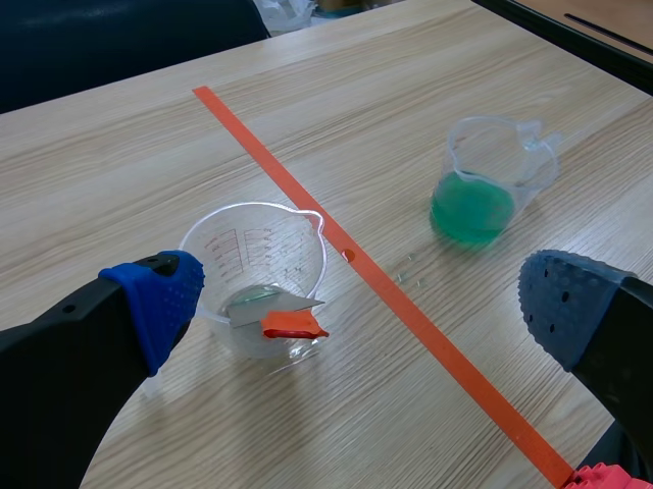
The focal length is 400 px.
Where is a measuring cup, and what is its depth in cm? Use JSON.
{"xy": [497, 165], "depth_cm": 38.3}
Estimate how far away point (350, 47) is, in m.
0.586
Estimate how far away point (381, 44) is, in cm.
59.9
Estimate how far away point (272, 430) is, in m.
0.274
